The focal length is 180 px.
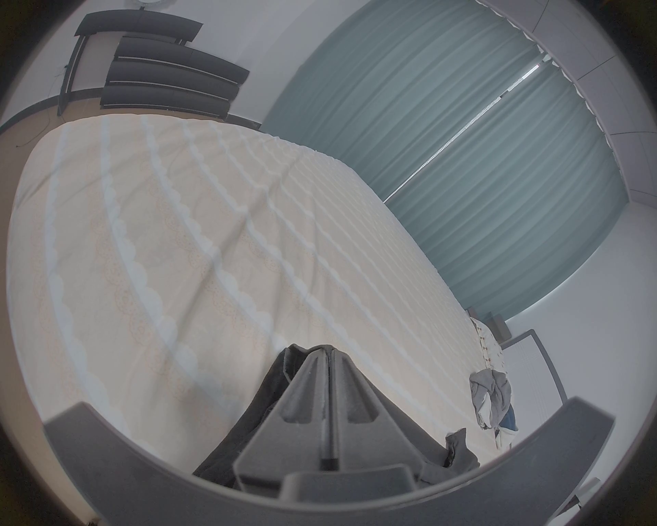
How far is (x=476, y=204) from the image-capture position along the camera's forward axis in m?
1.139

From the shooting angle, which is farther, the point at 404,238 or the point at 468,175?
the point at 468,175

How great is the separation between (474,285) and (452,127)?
4.517 feet

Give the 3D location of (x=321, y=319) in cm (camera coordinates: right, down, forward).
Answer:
(-0.9, 7.4, 22.6)

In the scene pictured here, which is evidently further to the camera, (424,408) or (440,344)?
(440,344)

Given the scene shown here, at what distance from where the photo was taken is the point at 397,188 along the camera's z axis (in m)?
1.400

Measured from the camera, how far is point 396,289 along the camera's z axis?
1.454ft

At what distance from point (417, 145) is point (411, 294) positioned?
135.9 centimetres

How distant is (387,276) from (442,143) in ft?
4.632

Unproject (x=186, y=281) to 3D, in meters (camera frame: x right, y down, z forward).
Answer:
(-0.131, 0.017, 0.137)

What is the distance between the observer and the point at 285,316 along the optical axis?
0.194 metres

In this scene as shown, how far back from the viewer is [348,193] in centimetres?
67.3

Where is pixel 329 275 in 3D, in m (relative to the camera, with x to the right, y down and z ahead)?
(0.002, 0.020, 0.290)

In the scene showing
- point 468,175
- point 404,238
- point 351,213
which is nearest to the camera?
point 351,213

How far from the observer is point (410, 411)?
0.731ft

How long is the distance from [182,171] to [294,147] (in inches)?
19.58

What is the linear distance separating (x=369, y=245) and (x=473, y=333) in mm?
1127

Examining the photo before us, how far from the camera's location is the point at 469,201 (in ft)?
3.793

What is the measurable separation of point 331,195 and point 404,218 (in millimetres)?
1153

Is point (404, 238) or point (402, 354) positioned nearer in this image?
point (402, 354)

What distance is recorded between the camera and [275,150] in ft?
1.495

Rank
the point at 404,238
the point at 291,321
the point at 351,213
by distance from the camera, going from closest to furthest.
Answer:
the point at 291,321
the point at 351,213
the point at 404,238

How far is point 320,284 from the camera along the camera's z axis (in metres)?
0.264
